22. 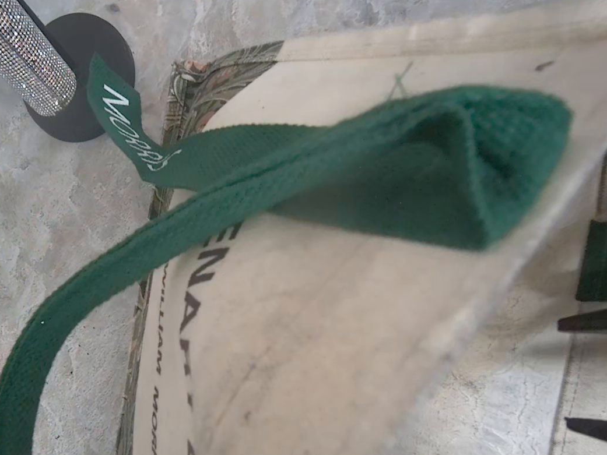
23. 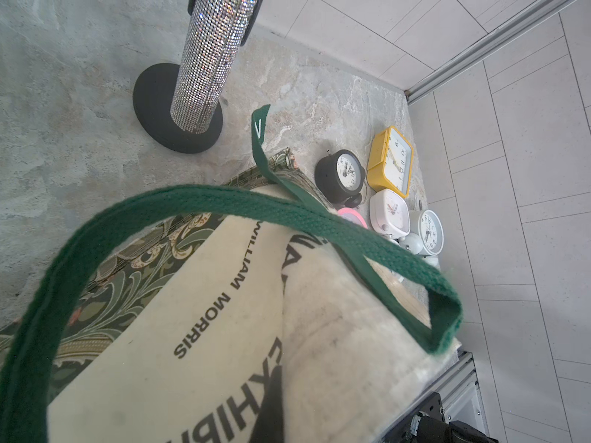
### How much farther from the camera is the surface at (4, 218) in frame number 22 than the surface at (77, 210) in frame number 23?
7.0 cm

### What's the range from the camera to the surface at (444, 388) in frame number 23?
57.2 cm

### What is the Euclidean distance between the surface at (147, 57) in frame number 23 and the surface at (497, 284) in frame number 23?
83.5 cm

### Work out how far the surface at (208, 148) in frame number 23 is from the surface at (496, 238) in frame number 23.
69.1 cm

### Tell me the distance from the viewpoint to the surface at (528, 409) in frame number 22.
29.9 cm

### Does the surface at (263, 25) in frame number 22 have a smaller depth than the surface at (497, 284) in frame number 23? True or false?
true

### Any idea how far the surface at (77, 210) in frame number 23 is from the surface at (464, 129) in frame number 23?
82.5 cm

